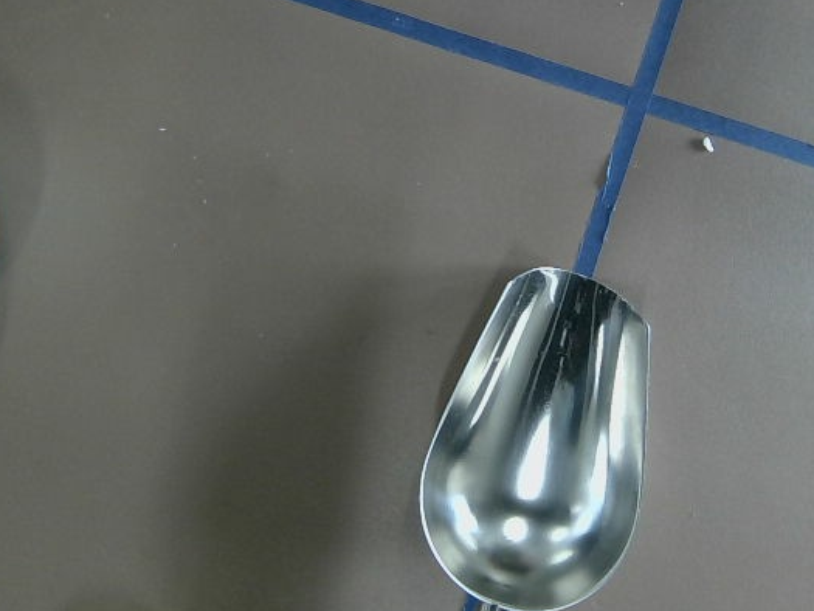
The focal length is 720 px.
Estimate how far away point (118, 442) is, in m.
0.347
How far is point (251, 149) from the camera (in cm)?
34.5
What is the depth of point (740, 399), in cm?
35.2
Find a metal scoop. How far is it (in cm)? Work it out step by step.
Pixel: (532, 476)
Edge pixels: (437, 429), (643, 459)
Apparent size = sqrt((643 - 437)^2 + (459 - 429)^2) = 208 px
Actual size: about 9.7 cm
Depth = focal length * actual size / apparent size = 720 * 9.7 / 208 = 33.6 cm
